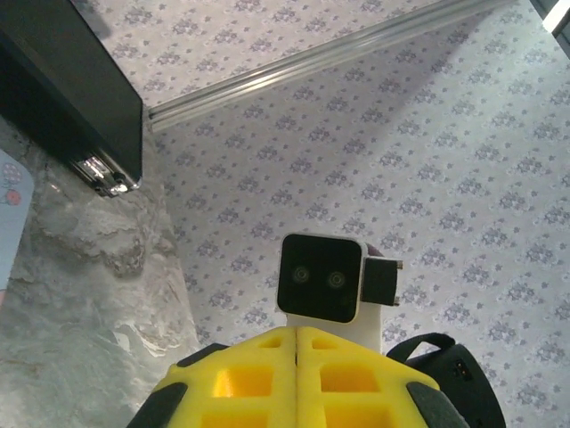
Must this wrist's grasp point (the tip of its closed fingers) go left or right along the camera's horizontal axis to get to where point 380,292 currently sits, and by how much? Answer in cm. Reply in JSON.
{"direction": "right", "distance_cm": 4.1}

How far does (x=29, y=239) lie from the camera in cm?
34.9

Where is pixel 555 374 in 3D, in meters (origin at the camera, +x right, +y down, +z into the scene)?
(0.489, 0.293, 0.636)

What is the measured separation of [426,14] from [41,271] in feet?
2.976

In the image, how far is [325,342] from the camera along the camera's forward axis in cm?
8.0

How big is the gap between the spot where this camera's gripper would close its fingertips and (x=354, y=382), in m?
0.025

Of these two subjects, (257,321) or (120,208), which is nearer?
(120,208)

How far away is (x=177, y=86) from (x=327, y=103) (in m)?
0.357

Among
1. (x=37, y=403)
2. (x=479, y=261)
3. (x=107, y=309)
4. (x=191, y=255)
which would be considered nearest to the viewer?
(x=37, y=403)

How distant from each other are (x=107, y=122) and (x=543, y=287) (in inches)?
31.72

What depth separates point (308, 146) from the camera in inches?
32.07

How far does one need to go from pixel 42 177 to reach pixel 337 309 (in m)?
0.390

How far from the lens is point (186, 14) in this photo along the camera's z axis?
655 millimetres

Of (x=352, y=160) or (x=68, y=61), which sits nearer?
(x=68, y=61)

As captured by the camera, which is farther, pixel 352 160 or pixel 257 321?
pixel 352 160

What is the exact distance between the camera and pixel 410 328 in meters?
0.692

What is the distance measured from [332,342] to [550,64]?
0.971 m

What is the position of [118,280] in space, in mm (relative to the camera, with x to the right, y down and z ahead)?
(-231, 89, 472)

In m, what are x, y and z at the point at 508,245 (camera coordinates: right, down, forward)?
(0.442, 0.063, 0.699)

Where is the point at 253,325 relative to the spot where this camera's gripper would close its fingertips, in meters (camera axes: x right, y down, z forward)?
(-0.077, 0.197, 0.642)

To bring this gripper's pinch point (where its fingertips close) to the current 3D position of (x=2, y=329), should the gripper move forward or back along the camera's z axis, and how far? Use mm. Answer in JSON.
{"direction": "forward", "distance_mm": 198}

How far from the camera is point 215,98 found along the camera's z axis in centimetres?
86.0

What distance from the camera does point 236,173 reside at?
32.49 inches

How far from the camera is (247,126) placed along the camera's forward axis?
2.791 feet

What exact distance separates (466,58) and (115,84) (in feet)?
2.462

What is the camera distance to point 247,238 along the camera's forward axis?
78.3 centimetres

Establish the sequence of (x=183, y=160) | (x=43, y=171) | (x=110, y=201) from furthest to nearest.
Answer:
1. (x=183, y=160)
2. (x=110, y=201)
3. (x=43, y=171)
